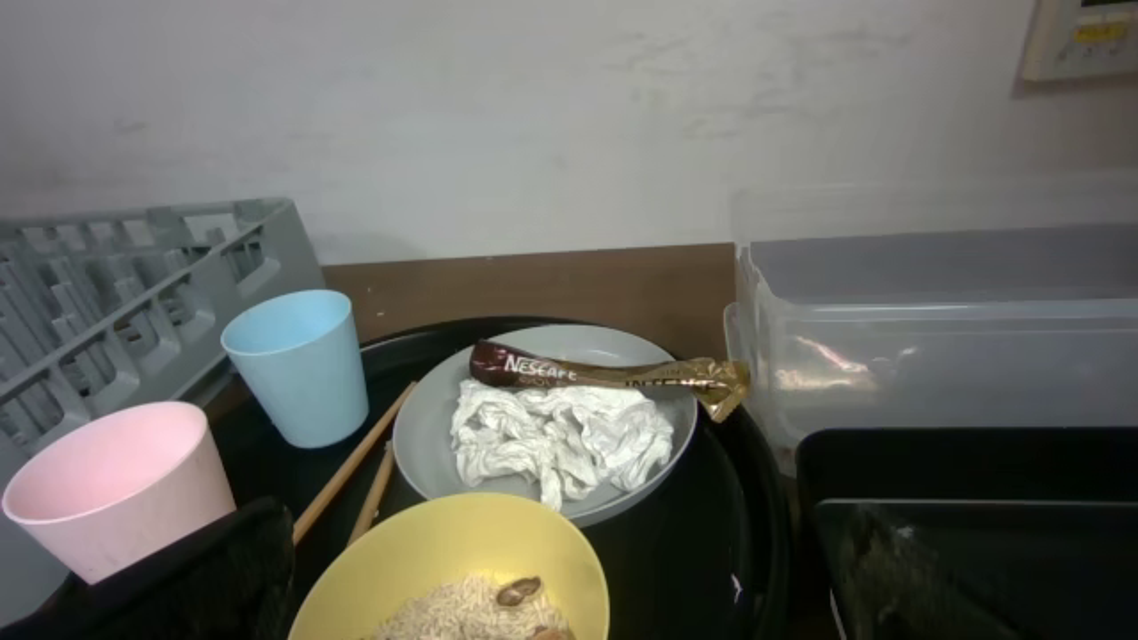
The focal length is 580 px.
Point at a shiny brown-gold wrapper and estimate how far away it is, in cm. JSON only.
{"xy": [504, 367], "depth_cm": 36.9}
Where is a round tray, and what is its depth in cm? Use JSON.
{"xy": [694, 550], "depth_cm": 28.2}
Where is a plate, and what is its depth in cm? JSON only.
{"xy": [594, 345], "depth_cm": 42.7}
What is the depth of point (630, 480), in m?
0.32
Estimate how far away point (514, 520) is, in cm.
26.9
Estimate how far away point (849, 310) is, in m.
0.27
